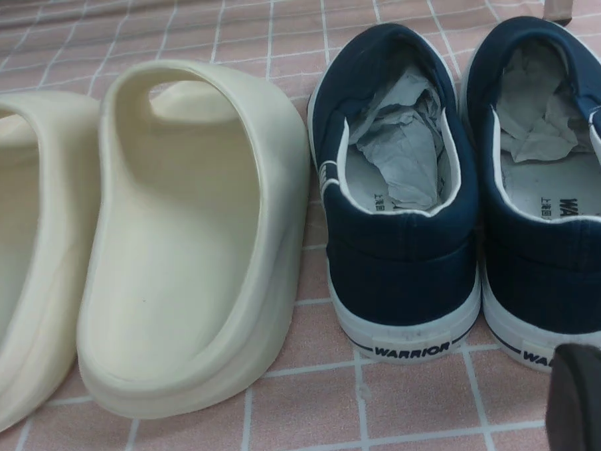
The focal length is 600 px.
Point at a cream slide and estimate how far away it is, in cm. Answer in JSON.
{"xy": [192, 287], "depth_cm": 29.2}
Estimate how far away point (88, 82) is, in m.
0.506
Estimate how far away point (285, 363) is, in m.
0.275
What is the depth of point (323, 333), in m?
0.286
